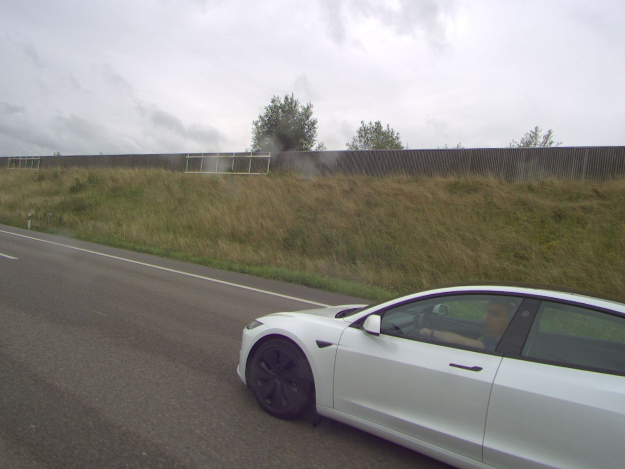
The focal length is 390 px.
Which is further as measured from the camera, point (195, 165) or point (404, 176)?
point (195, 165)

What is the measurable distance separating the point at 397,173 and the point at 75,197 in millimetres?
31865

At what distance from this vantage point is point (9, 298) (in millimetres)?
6488

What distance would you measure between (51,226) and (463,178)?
27.8m

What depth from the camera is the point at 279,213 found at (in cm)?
2442

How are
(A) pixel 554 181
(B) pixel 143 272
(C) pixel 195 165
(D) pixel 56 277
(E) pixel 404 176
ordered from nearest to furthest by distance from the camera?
(D) pixel 56 277 < (B) pixel 143 272 < (A) pixel 554 181 < (E) pixel 404 176 < (C) pixel 195 165

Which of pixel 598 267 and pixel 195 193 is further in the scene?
pixel 195 193

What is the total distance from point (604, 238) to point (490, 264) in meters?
4.91

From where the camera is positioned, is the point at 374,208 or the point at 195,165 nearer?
the point at 374,208

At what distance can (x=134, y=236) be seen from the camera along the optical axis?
26529 millimetres

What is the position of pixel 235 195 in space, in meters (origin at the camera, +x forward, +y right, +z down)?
(28.68, -5.65, -2.78)

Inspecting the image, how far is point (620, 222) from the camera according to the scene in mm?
16184

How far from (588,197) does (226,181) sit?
2448 cm

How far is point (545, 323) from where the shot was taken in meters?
2.41

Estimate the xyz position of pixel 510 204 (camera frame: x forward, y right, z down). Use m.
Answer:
(18.75, 9.77, -1.44)

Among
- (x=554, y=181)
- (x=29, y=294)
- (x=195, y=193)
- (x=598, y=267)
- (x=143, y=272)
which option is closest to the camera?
(x=29, y=294)

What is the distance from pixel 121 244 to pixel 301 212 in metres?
10.4

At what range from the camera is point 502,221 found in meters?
18.2

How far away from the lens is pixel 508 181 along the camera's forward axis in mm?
22376

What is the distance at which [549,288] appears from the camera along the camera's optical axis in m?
13.9

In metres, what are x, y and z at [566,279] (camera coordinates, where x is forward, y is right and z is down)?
(14.11, 9.55, 1.62)

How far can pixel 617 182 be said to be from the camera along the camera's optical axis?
59.4ft

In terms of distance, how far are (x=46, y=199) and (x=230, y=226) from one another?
84.9ft
